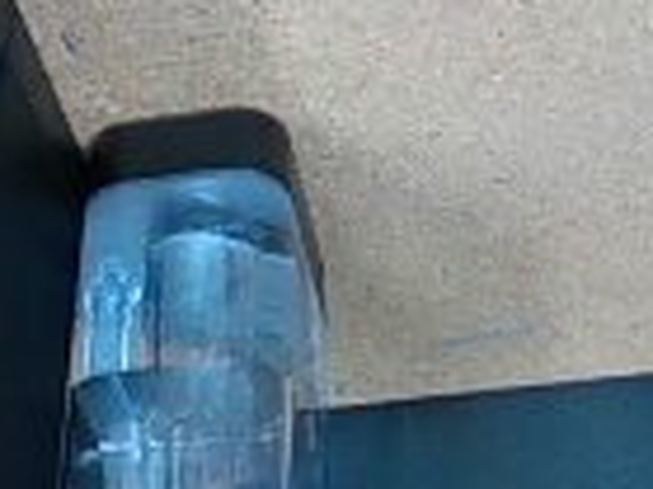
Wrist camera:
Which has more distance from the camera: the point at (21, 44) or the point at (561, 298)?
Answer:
the point at (561, 298)
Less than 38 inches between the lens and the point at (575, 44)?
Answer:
yep
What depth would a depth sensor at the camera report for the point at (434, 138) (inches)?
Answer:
21.4 inches
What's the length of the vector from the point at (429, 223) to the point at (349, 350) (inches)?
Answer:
3.7 inches
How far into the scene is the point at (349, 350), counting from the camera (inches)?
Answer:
25.7 inches
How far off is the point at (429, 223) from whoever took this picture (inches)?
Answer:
23.0 inches
